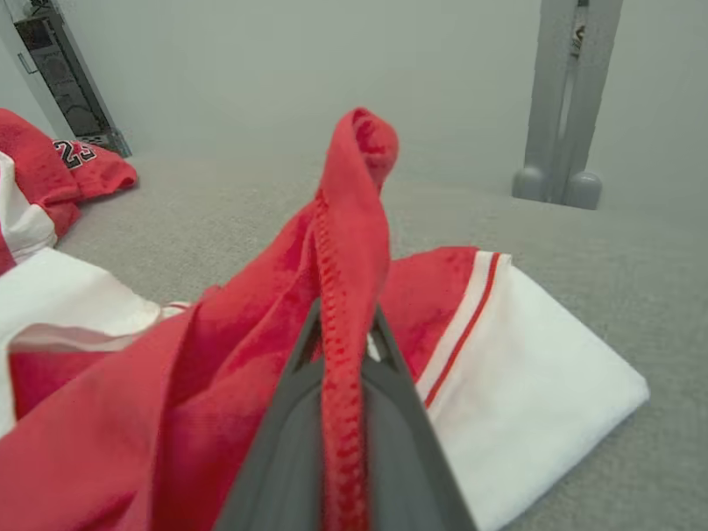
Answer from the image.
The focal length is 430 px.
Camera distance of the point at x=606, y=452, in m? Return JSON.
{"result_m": 0.167}
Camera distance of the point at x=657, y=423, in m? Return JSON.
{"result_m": 0.173}
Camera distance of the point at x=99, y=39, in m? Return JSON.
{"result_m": 0.879}
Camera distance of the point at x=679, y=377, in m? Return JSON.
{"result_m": 0.188}
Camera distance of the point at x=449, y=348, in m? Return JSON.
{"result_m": 0.205}
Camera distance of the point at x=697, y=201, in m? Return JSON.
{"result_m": 0.522}
